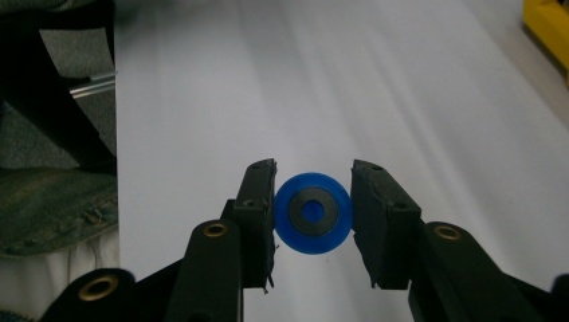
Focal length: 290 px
Estimate depth: the surface at 122,90. I need it in cm. Return JSON.
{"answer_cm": 25.6}

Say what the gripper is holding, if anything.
a round blue object with a grey ring

How much distance separates the camera from the white table @ 269,81? I need it in cm. Return JSON.
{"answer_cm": 24.7}

How far back from the lens is the small blue disc @ 312,213? I need it in cm. Return JSON.
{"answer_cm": 8.5}

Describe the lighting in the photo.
dim, with soft shadows

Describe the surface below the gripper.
a plain white surface

